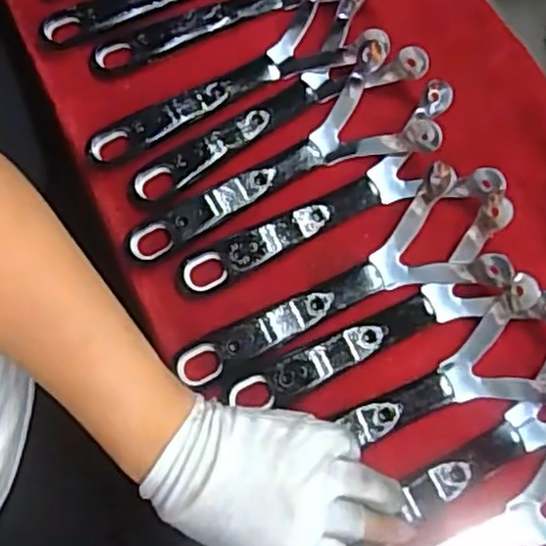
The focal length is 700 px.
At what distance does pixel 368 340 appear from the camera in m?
0.462

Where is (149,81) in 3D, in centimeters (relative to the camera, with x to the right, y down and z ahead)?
(-9.1, -14.2, 50.2)

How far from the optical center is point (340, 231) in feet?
1.591

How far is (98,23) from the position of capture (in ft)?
1.632

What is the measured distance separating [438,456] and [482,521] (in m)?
0.044

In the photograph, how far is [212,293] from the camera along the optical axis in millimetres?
472

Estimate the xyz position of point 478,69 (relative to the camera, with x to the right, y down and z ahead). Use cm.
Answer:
(15.6, -15.4, 51.0)

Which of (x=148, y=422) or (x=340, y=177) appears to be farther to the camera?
(x=340, y=177)

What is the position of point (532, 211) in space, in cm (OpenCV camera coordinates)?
(18.1, -4.4, 48.4)

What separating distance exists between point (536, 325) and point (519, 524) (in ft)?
0.393

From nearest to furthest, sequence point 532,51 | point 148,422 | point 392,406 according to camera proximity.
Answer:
point 148,422 → point 392,406 → point 532,51

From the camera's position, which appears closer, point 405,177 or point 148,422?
point 148,422

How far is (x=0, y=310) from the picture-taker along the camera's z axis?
35.8 cm

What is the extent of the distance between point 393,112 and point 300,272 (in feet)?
0.434

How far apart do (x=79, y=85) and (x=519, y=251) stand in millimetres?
338

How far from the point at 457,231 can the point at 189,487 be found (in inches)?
9.32

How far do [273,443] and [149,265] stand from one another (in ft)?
0.502

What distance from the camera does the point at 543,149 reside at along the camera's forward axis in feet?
1.590

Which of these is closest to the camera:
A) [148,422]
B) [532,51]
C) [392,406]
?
[148,422]

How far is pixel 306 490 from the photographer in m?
0.384

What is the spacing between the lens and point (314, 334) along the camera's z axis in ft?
1.530

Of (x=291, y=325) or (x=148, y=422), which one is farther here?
(x=291, y=325)

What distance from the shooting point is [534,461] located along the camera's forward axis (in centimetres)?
46.0
